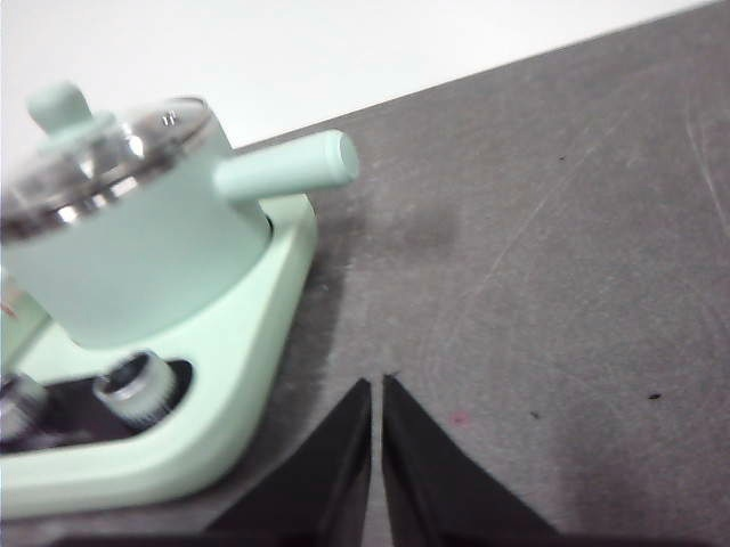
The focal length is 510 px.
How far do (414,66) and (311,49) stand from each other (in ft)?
0.440

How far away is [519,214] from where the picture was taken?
14.81 inches

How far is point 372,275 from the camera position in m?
0.381

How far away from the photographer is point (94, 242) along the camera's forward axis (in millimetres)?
271

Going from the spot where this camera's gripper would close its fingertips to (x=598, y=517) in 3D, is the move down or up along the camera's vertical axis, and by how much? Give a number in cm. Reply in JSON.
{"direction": "down", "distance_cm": 6.6}

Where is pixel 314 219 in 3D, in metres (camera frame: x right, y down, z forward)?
(-0.046, -0.041, 0.398)

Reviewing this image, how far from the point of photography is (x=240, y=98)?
0.713 m

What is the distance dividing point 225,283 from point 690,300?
259 millimetres

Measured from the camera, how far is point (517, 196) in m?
0.397

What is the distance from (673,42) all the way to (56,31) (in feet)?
2.456

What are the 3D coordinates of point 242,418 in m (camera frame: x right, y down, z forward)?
(-0.065, 0.073, 0.254)

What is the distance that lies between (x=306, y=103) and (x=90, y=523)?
1.860 ft

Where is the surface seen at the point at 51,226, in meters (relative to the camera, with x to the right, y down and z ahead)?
(-0.164, -0.023, 0.264)

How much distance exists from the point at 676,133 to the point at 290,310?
1.034 feet

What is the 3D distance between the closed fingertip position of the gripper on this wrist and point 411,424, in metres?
0.028

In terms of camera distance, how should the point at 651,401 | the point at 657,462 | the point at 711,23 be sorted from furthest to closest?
the point at 711,23 → the point at 651,401 → the point at 657,462

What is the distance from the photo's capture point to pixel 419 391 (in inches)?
11.00

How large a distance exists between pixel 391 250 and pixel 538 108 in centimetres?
23.4

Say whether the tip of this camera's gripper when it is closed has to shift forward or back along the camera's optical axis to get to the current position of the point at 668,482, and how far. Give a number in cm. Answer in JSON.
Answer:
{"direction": "forward", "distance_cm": 7.8}

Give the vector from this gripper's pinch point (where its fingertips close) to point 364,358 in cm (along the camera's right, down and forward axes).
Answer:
(-0.7, 2.3, 19.1)

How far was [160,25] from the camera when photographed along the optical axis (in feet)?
2.191

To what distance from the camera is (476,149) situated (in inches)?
19.10

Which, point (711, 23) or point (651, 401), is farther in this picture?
point (711, 23)

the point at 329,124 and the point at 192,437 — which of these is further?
the point at 329,124

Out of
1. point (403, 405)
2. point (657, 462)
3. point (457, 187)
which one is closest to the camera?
point (403, 405)

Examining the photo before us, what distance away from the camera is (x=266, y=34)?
0.661 metres

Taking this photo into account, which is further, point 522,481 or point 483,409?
point 483,409
